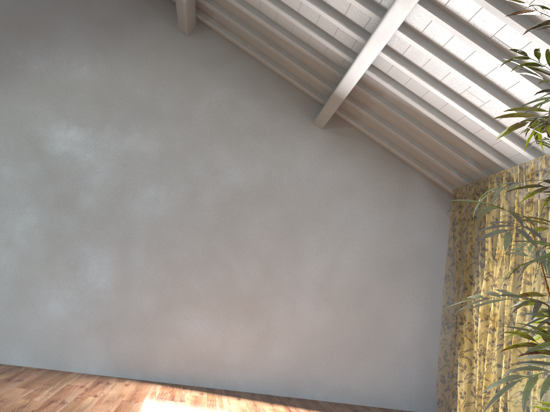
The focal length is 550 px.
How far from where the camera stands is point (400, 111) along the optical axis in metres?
5.72

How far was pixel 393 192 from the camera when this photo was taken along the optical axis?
678 cm

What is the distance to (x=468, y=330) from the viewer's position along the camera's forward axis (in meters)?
23.1

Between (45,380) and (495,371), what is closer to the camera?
(45,380)

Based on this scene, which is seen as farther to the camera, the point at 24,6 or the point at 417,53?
the point at 24,6

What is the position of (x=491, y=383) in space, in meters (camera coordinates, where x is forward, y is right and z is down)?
(23.06, 9.00, 7.38)

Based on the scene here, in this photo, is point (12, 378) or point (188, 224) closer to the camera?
point (12, 378)

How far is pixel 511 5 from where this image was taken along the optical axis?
362cm

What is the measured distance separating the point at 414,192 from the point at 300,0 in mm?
2930

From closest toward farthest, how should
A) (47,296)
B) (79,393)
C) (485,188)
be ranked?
(79,393)
(47,296)
(485,188)

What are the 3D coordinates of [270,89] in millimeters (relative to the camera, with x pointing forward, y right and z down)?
(6768, -58, -1432)

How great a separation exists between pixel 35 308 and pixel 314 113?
12.9 feet

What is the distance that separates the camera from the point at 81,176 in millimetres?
6340

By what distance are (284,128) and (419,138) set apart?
164 centimetres

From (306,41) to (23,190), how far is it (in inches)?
141

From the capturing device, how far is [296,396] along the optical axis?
20.7ft

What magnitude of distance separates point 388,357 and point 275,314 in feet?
4.66

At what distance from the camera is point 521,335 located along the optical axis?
6.66 ft

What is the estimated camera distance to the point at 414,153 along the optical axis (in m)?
6.48

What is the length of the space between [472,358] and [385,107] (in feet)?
61.6

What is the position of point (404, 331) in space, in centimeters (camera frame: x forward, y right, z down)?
(656, 154, 148)

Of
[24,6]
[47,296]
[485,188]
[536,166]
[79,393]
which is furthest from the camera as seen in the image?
[485,188]

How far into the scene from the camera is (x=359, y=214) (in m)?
6.69
